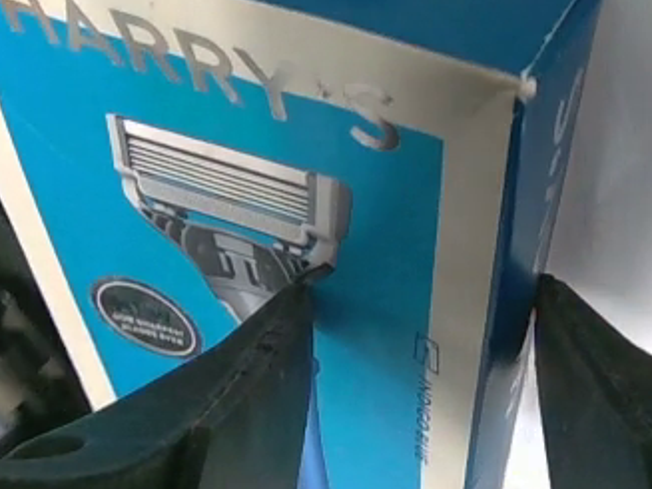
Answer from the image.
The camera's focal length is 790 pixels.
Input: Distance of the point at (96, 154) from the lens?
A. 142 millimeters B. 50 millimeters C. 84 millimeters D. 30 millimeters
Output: A.
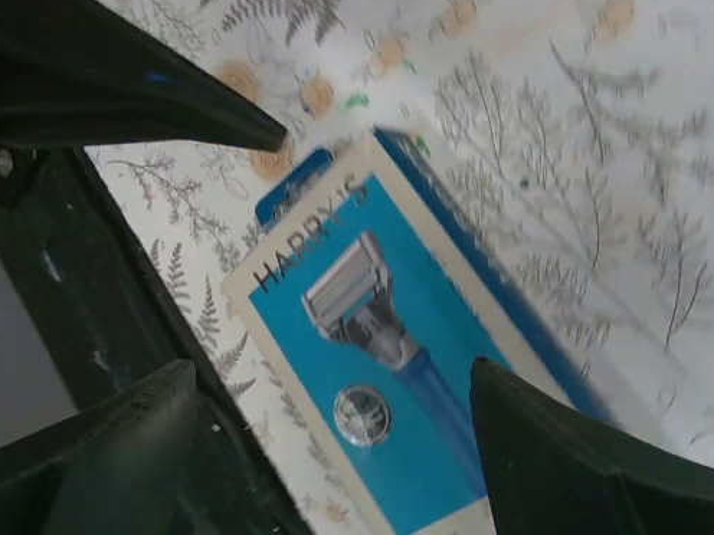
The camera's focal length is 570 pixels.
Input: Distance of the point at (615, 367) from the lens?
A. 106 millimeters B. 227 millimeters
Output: B.
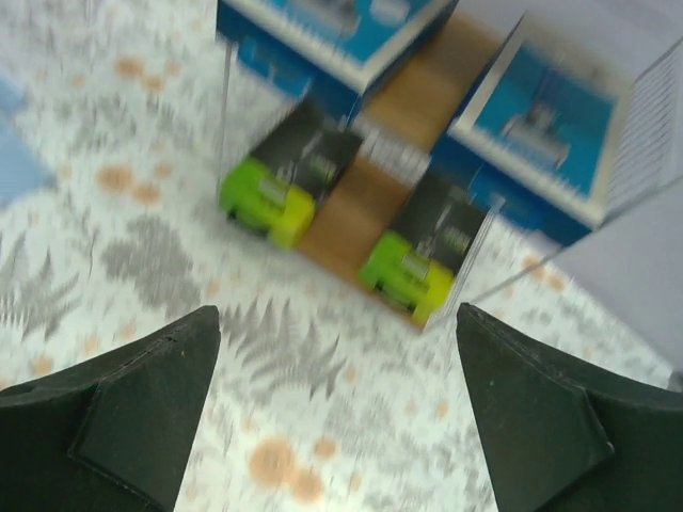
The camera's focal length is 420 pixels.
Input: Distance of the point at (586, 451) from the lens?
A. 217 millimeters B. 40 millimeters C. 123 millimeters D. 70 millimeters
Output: D.
